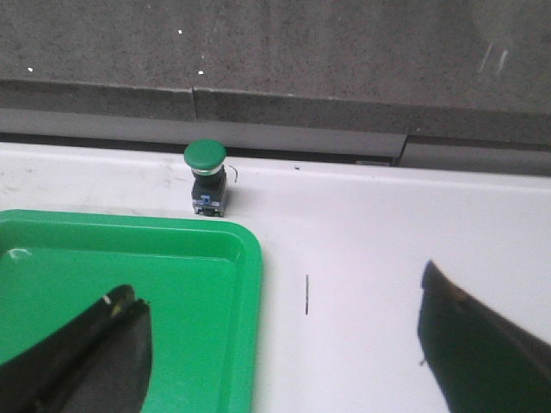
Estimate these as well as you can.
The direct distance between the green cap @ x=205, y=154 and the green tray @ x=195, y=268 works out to 10.5 cm.
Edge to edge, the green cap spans 3.7 cm.
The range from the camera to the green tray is 39.0 cm.
